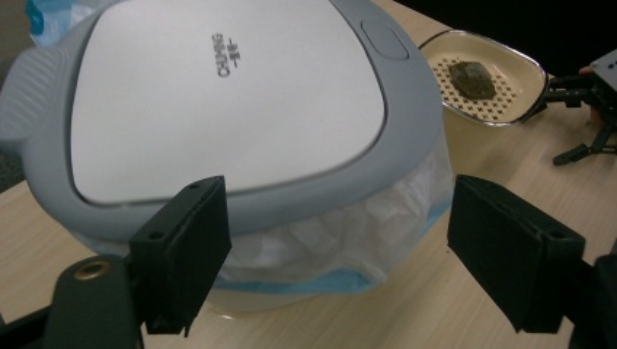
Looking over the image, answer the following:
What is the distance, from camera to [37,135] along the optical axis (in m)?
0.139

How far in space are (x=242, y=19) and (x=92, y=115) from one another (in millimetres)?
99

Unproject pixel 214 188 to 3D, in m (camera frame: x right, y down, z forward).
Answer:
(-0.026, 0.004, 0.087)

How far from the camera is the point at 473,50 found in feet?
1.316

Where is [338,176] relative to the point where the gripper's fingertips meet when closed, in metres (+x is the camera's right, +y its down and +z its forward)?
(0.003, -0.005, 0.022)

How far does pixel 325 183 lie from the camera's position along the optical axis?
0.434 feet

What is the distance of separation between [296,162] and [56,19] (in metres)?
0.191

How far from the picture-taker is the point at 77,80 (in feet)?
0.526

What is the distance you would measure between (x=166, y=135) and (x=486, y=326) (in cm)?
36.2

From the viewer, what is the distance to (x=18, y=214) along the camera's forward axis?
39.2 cm

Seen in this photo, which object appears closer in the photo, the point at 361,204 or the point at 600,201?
the point at 361,204

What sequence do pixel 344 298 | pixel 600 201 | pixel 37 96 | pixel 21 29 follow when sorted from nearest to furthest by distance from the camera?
pixel 37 96 < pixel 344 298 < pixel 600 201 < pixel 21 29

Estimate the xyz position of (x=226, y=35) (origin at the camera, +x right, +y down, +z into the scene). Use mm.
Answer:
(-46, -79, 180)

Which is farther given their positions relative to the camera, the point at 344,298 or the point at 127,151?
the point at 344,298

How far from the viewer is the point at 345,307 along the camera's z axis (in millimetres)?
338

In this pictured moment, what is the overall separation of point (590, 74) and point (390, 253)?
0.462 m

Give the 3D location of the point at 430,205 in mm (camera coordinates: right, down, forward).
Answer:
(65, 17, 167)

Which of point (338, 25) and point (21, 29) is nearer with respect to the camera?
point (338, 25)

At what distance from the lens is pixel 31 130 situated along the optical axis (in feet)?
0.460

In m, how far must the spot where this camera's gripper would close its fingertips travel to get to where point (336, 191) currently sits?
0.020

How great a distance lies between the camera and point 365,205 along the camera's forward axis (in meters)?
0.146

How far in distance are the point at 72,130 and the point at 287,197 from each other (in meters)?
0.105

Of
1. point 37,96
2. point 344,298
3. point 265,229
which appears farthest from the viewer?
point 344,298

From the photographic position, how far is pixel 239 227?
12.5 centimetres

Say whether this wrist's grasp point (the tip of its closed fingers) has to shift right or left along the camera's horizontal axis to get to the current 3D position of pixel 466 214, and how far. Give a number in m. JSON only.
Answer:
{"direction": "right", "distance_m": 0.036}

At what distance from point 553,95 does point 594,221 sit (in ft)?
0.607

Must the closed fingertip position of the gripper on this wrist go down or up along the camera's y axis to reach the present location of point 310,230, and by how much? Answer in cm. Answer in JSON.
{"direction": "down", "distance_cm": 1.8}
